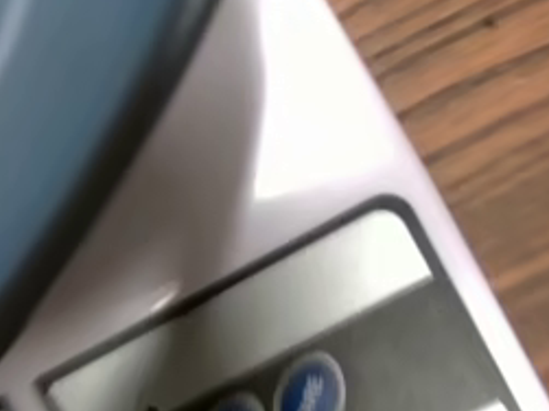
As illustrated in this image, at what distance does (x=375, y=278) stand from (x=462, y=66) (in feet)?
0.159

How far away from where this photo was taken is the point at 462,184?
141 millimetres

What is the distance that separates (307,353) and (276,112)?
40mm

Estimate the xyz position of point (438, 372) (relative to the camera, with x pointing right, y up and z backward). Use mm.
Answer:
(26, -27, -121)

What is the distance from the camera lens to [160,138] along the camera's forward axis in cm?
11.8

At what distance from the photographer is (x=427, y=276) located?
12.0 cm

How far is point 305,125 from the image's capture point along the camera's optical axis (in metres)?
0.119

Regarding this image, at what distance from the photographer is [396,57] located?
0.142m

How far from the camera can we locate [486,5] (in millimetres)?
143

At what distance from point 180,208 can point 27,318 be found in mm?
32

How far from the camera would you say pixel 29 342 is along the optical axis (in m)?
0.115

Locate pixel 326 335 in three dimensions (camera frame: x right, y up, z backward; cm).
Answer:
(0.8, -2.1, -11.9)

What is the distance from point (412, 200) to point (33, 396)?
7.0 cm

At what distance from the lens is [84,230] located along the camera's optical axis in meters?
0.117

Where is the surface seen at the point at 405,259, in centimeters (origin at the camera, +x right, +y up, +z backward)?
(2.0, -0.9, -11.9)

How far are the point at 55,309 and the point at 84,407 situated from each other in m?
0.017

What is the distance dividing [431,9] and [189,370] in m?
0.082

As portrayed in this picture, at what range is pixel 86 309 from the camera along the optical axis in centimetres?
11.6
